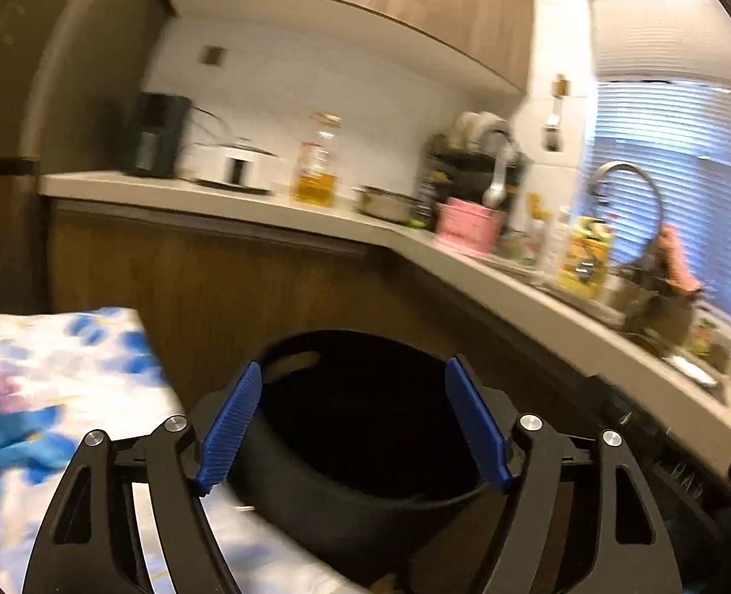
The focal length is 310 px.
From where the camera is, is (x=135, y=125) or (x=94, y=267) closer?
(x=94, y=267)

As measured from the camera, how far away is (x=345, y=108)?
3.727 feet

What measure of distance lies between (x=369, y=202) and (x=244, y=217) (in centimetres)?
57.8

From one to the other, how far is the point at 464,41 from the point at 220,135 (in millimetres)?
1028

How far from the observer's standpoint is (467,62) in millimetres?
914

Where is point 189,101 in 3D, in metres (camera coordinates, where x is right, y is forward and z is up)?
(-0.614, 0.796, 0.683)

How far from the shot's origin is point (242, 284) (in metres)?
0.73

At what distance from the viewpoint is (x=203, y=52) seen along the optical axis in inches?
32.85

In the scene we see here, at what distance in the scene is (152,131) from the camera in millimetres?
716

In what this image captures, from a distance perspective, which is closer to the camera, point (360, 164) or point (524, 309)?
point (524, 309)

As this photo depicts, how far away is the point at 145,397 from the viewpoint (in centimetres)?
23.4

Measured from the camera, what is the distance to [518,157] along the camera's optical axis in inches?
40.96

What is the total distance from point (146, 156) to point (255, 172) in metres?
0.38

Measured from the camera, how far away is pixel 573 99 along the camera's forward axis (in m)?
0.79

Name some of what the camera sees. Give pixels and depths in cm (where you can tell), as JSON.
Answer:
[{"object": "black bin", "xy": [357, 448], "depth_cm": 35.6}, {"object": "flowered cloth", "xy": [54, 367]}]

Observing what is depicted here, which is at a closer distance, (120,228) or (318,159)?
(120,228)

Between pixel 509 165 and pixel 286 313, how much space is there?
3.224ft

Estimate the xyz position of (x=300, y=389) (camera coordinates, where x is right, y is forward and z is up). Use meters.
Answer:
(-0.070, 0.321, -0.101)
